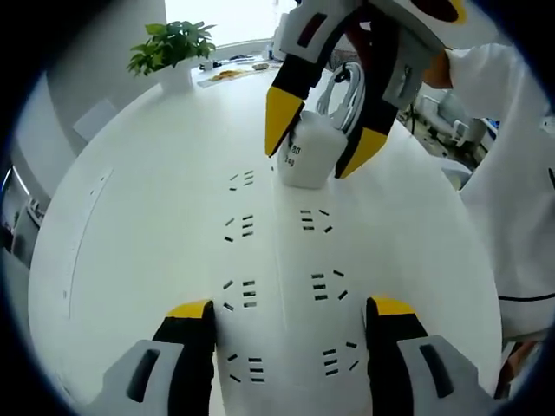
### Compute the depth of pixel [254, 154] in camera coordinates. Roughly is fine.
Close to 8 inches.

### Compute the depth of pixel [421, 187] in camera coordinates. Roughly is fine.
Close to 7 inches.

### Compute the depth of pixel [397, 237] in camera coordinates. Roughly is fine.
Close to 6 inches.

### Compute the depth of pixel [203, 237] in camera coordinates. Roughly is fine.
Close to 6 inches.

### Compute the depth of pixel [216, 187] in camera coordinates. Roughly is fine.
Close to 7 inches.

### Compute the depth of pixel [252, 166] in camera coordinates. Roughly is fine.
Close to 8 inches.

